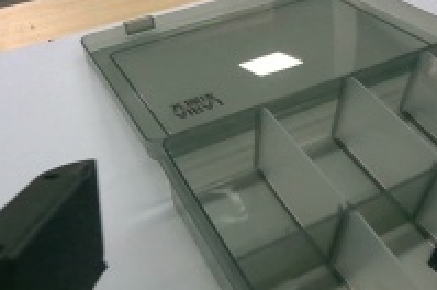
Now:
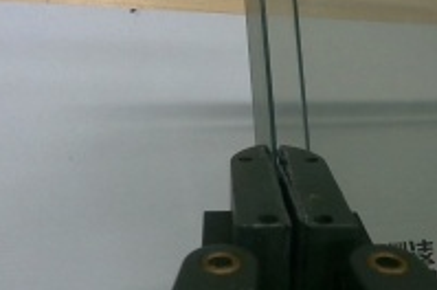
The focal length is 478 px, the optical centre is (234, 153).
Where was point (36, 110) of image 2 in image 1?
[5, 99]
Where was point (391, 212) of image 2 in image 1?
[227, 82]
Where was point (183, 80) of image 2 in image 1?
[87, 62]
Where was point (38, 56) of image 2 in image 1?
out of view
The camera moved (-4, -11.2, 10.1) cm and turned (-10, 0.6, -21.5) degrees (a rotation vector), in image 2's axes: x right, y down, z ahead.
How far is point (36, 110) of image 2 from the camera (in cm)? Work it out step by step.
In image 1: (5, 99)
Lens distortion: small
Corrected for the turn = (5, 99) rotated by (10, -0.6, 21.5) degrees = (41, -74)
Shift in y = -74 − 110 = -184 px
Pixels from centre = -74 − 153 = -227 px
Depth = (focal length × move down − pixels from centre × move ahead) / shift = (478 × (-11.2) − (-227) × 10.1) / (-184) = (-5353.6 − (-2292.7)) / (-184) = -3060.9 / (-184) = 16.6 cm
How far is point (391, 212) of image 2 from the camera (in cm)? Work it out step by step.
In image 1: (227, 82)
Lens distortion: small
Corrected for the turn = (227, 82) rotated by (10, -0.6, 21.5) degrees = (265, -3)
Shift in y = -3 − 212 = -215 px
Pixels from centre = -3 − 153 = -156 px
Depth = (focal length × move down − pixels from centre × move ahead) / shift = (478 × (-11.2) − (-156) × 10.1) / (-215) = (-5353.6 − (-1575.6)) / (-215) = -3778 / (-215) = 17.6 cm
